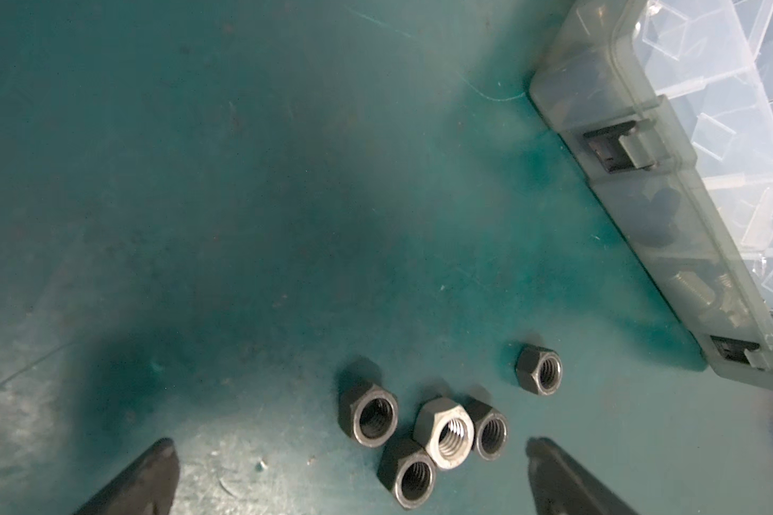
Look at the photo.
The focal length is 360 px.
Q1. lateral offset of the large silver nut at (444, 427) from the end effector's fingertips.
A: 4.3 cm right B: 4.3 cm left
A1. A: 4.3 cm right

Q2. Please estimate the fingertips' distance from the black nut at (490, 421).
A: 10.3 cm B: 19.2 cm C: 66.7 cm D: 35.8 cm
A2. A: 10.3 cm

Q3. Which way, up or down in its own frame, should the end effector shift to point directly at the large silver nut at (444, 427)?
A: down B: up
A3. A: down

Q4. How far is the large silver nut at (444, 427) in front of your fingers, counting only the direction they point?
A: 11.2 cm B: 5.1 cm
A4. B: 5.1 cm

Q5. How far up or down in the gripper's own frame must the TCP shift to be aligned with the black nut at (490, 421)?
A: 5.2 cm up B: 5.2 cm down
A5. B: 5.2 cm down

